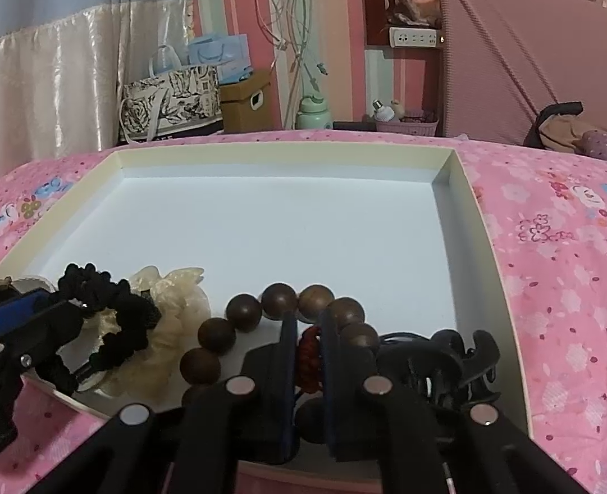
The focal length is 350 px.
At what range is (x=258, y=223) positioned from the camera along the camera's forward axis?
251mm

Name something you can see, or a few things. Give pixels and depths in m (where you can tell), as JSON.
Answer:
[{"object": "black scrunchie", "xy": [108, 298], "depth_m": 0.151}, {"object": "brown wooden bead bracelet", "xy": [279, 301]}, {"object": "headboard", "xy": [557, 62], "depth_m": 0.714}]

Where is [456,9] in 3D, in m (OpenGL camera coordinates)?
(0.424, 0.646, -0.717)

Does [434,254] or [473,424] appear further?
[434,254]

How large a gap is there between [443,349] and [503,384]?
0.04 metres

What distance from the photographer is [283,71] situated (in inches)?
39.68

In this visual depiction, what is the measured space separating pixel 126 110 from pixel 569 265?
0.81 meters

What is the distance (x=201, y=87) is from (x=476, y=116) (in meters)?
0.75

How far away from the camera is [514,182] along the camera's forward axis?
25.1 cm

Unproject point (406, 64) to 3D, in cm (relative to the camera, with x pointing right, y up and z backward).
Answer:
(32.1, 55.8, -93.0)

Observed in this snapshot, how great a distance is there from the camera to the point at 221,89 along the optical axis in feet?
2.63

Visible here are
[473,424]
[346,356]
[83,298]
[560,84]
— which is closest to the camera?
[473,424]

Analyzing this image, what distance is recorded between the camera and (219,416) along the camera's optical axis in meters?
0.07

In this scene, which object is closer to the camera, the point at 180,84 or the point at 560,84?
the point at 180,84

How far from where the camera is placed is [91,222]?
0.27 m

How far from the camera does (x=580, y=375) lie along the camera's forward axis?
0.12 meters

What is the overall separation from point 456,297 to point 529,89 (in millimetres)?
956

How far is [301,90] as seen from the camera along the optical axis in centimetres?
103.1
